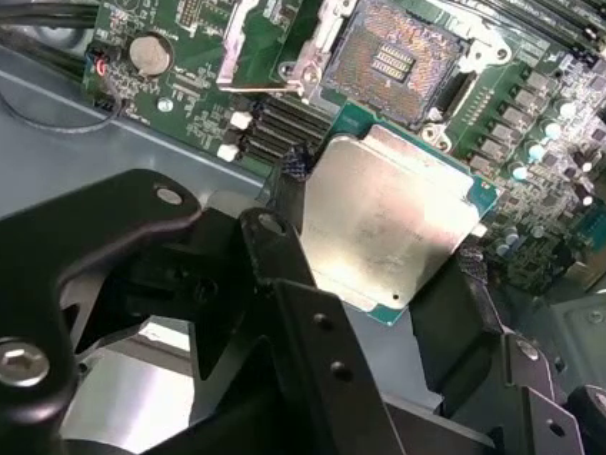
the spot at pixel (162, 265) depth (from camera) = 10.3 centimeters.
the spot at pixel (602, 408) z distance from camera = 10.3 centimeters.
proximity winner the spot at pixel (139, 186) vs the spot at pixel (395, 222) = The spot at pixel (139, 186).
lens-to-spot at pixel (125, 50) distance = 30.1 centimeters.
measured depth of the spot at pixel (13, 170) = 25.1 centimeters.
